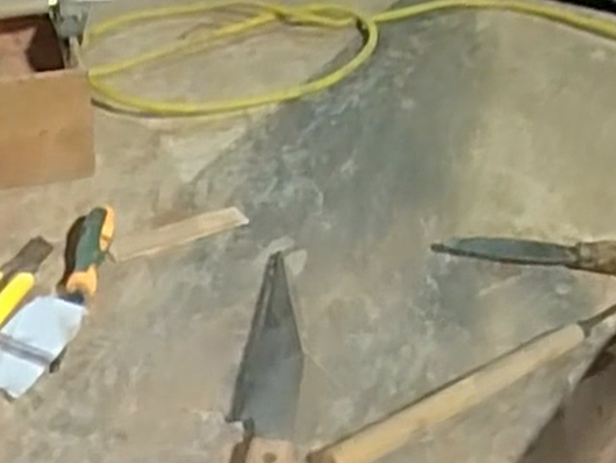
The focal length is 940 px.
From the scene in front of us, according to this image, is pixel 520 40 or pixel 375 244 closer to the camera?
pixel 375 244

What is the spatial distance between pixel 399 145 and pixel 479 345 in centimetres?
23.4

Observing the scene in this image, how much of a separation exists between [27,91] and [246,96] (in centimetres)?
22.2

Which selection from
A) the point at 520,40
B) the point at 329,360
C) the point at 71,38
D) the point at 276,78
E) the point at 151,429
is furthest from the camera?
the point at 520,40

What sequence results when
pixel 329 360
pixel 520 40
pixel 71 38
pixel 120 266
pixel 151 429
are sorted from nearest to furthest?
pixel 151 429
pixel 329 360
pixel 120 266
pixel 71 38
pixel 520 40

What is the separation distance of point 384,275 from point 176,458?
0.205m

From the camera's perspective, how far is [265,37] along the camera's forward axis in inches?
35.39

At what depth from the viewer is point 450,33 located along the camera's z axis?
0.923m

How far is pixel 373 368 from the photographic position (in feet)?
1.806

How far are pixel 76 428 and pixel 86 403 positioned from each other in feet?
0.060

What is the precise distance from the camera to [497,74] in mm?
872

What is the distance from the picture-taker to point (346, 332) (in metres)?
0.568

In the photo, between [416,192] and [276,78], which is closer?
[416,192]

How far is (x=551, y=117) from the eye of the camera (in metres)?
0.814

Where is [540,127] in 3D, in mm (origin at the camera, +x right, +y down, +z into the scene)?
(191, -86, 800)

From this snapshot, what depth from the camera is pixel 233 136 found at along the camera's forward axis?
0.751 metres

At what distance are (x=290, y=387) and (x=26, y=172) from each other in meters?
0.279

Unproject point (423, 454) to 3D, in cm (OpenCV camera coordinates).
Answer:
(5.9, 11.5, 49.9)

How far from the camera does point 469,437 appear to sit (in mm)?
513

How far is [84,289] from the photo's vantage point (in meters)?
0.568

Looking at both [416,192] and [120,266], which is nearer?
[120,266]

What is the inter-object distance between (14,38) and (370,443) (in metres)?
0.471

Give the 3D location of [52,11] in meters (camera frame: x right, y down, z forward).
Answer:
(-0.195, -0.168, 0.700)
